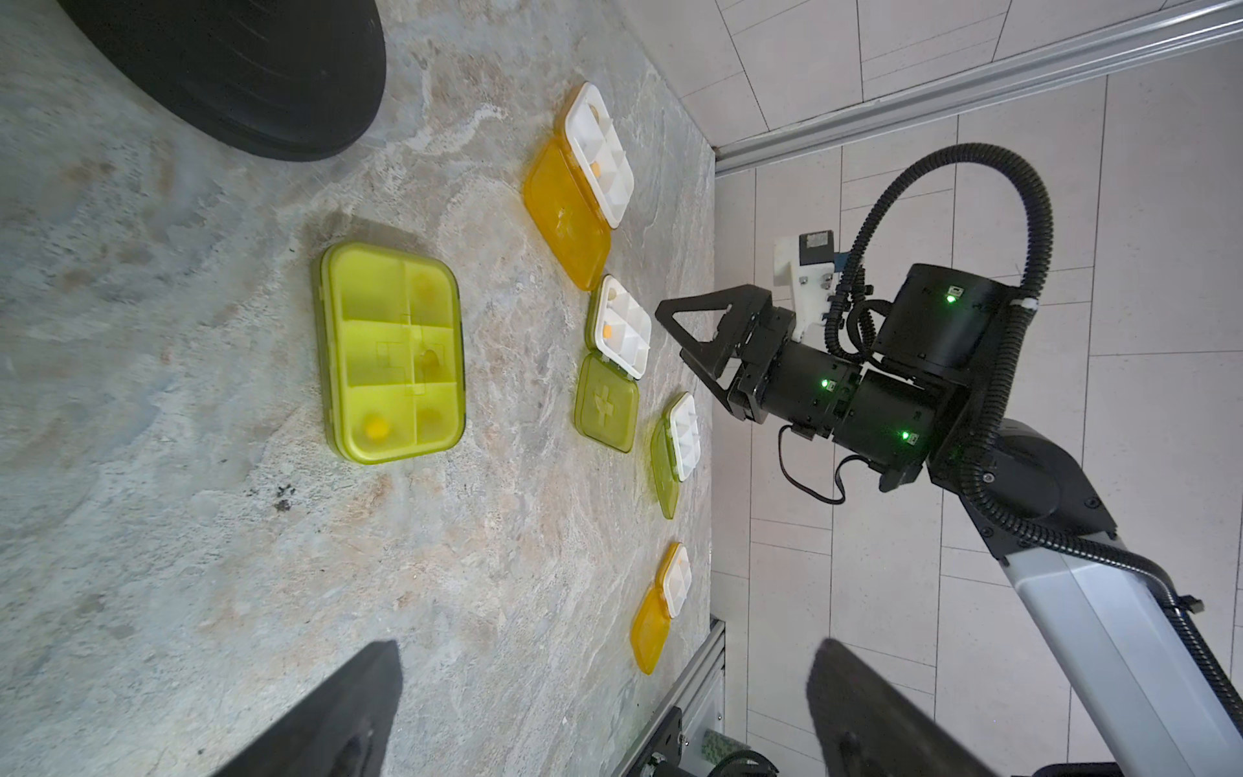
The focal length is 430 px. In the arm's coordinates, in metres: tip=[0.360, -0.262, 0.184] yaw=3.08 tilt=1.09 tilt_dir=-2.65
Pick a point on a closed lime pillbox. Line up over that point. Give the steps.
Closed lime pillbox: at (393, 354)
Spot straight below the gripper: (268, 543)
Error right in the image ≈ 0.040 m
Error up in the image ≈ 0.077 m
Image right, in the arm's axes = (cos(yaw), sin(yaw)) = (cos(3.08), sin(3.08)) = (-0.998, 0.062)
Image up, in the arm's axes = (-sin(yaw), cos(yaw)) = (-0.062, -0.998)
Move = error right · image right + error up · image up = 0.040 · (-0.998, 0.062) + 0.077 · (-0.062, -0.998) = (-0.045, -0.074) m
New position = tip + move = (0.360, -0.262) + (-0.045, -0.074) = (0.315, -0.336) m
Length of the move = √((-0.045)² + (-0.074)²) = 0.087 m
Lined up to begin with (within 0.02 m)? 0.087 ≥ 0.02, so no
